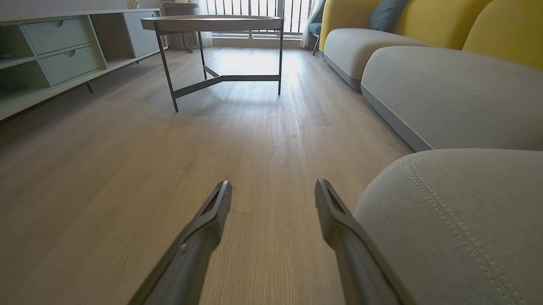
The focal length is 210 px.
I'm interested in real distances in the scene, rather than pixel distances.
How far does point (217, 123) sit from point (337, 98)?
2.657ft

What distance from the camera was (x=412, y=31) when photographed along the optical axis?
1.604 meters

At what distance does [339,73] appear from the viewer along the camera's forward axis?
1740 mm

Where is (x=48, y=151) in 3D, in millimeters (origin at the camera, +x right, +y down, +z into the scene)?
(-1002, 3, 900)

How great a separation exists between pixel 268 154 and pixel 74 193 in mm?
700

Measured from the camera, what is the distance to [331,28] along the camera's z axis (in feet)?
7.257

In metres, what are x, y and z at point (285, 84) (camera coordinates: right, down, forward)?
(0.115, -0.529, 1.655)

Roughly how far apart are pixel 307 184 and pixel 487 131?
515mm

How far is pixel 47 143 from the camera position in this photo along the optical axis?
3.121 ft

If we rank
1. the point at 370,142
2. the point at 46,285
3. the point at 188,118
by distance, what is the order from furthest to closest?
the point at 188,118 → the point at 370,142 → the point at 46,285

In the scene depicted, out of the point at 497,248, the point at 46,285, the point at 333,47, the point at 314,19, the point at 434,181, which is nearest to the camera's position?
the point at 497,248

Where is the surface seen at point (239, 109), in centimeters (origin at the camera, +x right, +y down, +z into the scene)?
(-19.3, -25.4, 126.0)

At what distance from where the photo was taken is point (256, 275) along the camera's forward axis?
0.483 meters

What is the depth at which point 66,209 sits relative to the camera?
640 mm

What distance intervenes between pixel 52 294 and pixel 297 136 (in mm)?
922

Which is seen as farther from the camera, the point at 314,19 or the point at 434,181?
the point at 314,19

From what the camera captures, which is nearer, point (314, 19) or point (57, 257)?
point (57, 257)

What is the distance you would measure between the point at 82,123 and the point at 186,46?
7.157 ft

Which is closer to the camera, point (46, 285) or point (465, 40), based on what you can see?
point (46, 285)

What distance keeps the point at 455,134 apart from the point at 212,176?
31.94 inches

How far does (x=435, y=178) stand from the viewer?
9.94 inches

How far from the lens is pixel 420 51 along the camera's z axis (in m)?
0.984

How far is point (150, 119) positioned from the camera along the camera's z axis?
115.4 centimetres
